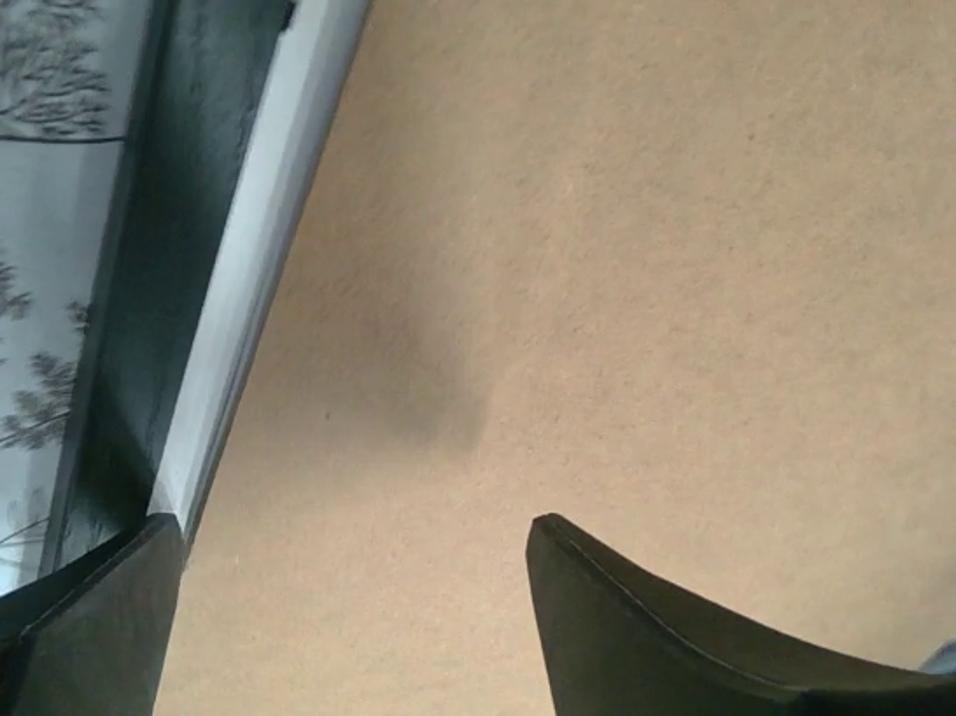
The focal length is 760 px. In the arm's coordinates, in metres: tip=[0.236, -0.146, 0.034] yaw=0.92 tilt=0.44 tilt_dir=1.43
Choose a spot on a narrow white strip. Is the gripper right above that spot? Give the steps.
Narrow white strip: pixel (316, 46)
Spot straight below the gripper: (322, 458)
Offset right in the picture ~ 0.002 m
Offset up in the picture ~ 0.081 m
Picture right, in the arm's axes = (cos(yaw), sin(yaw)) = (cos(0.92), sin(0.92)) = (0.606, 0.796)
Picture up, in the arm's axes = (-sin(yaw), cos(yaw)) = (-0.796, 0.606)
Move = offset right * picture right + offset up * picture up = 0.002 * (0.606, 0.796) + 0.081 * (-0.796, 0.606) = (-0.063, 0.051) m
New position = tip + move = (0.236, -0.146) + (-0.063, 0.051) = (0.173, -0.095) m
Length of the move = sqrt((-0.063)**2 + 0.051**2) = 0.081 m
Lined up (within 0.02 m)? 0.081 >= 0.02, so no
